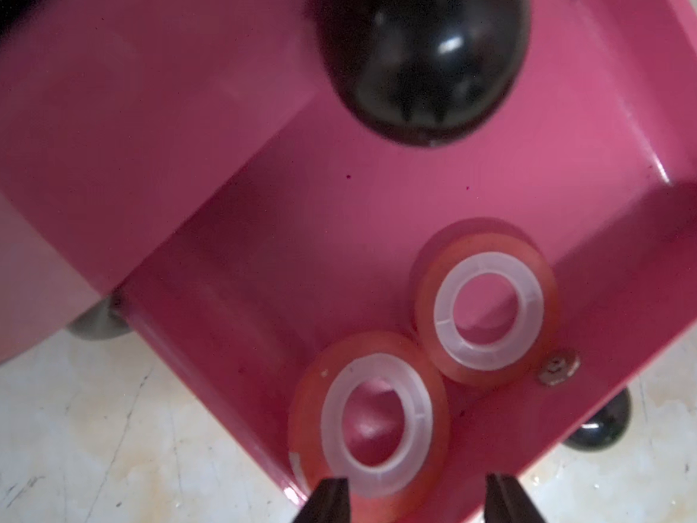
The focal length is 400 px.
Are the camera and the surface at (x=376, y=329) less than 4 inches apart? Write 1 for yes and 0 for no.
0
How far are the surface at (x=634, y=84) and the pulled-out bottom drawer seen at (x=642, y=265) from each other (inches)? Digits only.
2.4
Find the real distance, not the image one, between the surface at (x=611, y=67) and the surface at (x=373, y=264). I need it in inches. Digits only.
4.2
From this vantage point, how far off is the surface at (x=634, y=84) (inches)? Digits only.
5.0
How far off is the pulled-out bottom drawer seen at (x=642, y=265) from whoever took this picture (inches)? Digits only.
5.3
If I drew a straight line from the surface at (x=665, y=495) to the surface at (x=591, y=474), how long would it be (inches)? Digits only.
1.4
